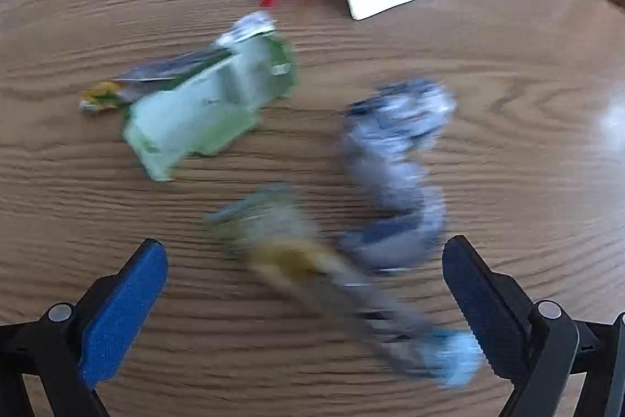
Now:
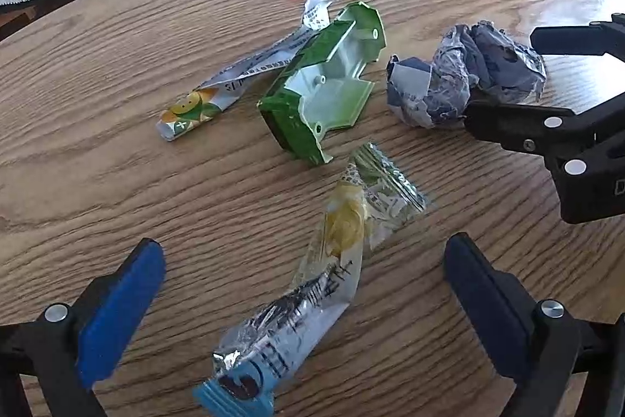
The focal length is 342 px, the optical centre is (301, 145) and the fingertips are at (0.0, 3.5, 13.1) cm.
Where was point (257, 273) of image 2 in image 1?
[80, 243]
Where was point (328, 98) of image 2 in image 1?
[211, 122]
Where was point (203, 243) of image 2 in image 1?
[62, 204]
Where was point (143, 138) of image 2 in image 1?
[71, 106]
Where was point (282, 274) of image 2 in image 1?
[93, 253]
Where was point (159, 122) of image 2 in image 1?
[80, 98]
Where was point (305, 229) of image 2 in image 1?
[123, 227]
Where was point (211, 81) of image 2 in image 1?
[125, 75]
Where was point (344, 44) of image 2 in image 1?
[241, 73]
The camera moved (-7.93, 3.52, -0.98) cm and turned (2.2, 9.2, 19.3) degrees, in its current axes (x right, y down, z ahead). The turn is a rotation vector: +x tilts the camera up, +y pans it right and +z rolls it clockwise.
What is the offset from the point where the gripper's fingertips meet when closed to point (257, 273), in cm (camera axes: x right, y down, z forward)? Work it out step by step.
Match in image 1: (80, 243)
Lens distortion: too large to triangulate
Depth ≈ 11.3 cm
Right of the camera ≈ -1.5 cm
Down from the camera ≈ 4.5 cm
From the fingertips = (right, down, depth) − fingertips = (-1.5, 4.5, 11.3) − (0.0, 3.5, 13.1) = (-1.5, 1.0, -1.8) cm
Between the fingers? yes
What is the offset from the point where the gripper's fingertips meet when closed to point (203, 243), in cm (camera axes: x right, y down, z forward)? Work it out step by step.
Match in image 1: (62, 204)
Lens distortion: too large to triangulate
Depth ≈ 12.0 cm
Right of the camera ≈ -3.6 cm
Down from the camera ≈ 3.7 cm
From the fingertips = (right, down, depth) − fingertips = (-3.6, 3.7, 12.0) − (0.0, 3.5, 13.1) = (-3.6, 0.2, -1.1) cm
Between the fingers? maybe
